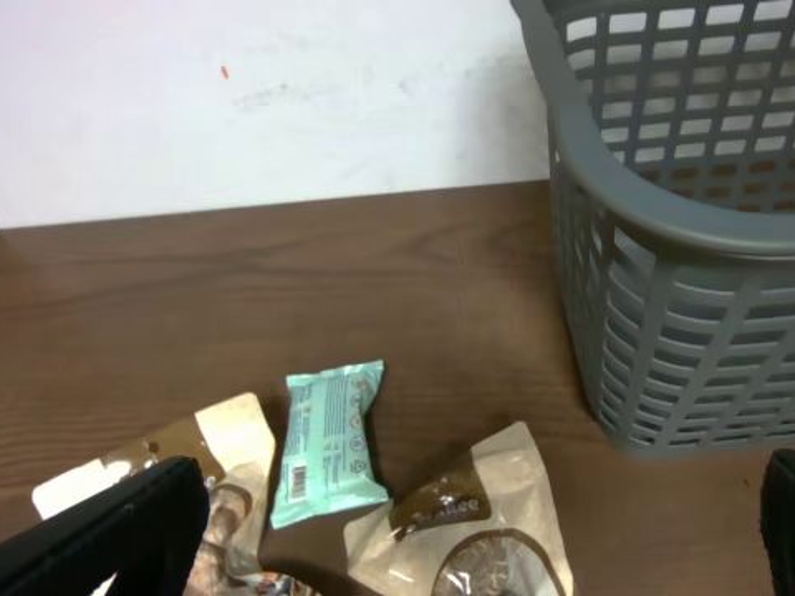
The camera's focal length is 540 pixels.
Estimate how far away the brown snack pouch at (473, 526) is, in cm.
37.4
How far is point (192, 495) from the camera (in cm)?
8.6
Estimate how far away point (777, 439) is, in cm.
39.6
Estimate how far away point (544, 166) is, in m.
0.647
